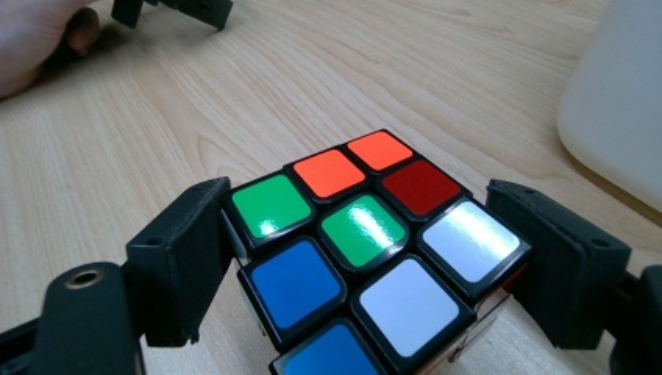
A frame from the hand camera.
Say which is nearer to the lens: the point at <208, 253> or the point at <199, 163>.
The point at <208, 253>
quick q: the point at <626, 346> farther from cam than the point at <106, 163>? (yes/no)
No
What's the depth to the point at <60, 158>? No need to be exact.
208 mm
The point at <626, 346> to the point at <208, 253>, how far? No need to be exact.
87 mm
